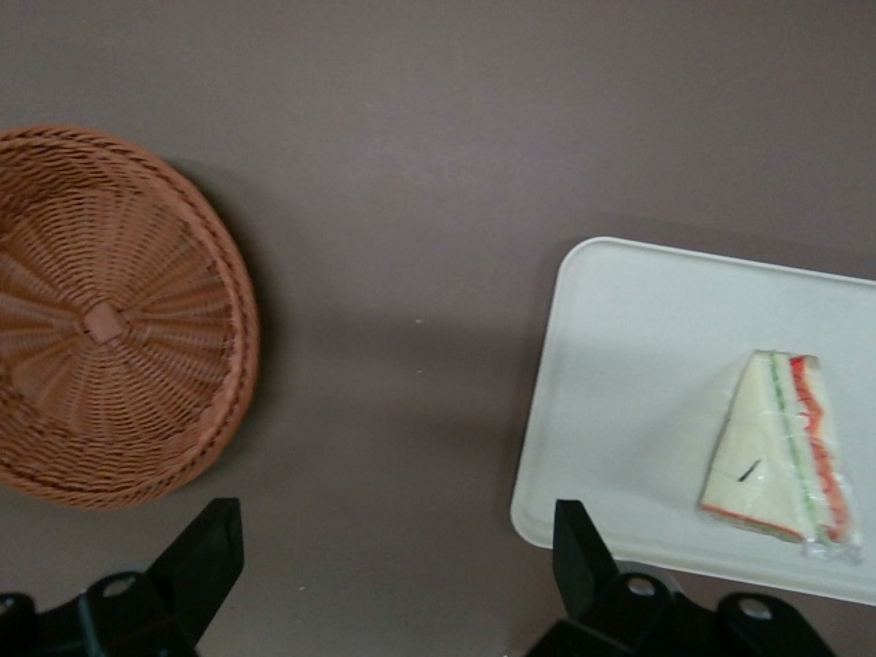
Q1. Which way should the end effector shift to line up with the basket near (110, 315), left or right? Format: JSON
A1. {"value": "left"}

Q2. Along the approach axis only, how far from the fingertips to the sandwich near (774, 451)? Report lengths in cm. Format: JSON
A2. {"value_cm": 20.1}

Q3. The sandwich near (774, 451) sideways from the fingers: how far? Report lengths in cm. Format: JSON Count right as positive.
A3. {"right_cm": 24.8}

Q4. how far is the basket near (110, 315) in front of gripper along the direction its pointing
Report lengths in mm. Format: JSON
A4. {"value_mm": 281}

